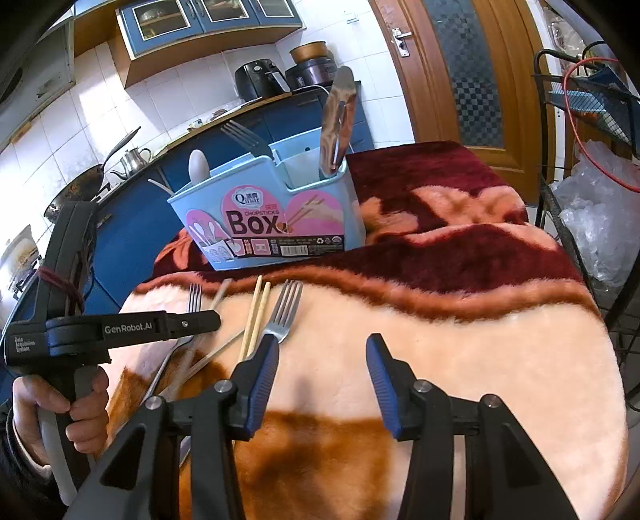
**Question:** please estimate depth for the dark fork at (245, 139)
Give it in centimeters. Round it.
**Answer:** 18 cm

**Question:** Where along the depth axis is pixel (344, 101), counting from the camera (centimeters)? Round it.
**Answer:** 12 cm

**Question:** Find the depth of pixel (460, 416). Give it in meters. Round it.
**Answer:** 0.06 m

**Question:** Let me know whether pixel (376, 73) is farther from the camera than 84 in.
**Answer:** no

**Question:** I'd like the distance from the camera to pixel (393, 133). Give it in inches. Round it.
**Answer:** 51 in

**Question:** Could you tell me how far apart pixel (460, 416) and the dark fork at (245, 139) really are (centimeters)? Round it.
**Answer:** 23 cm

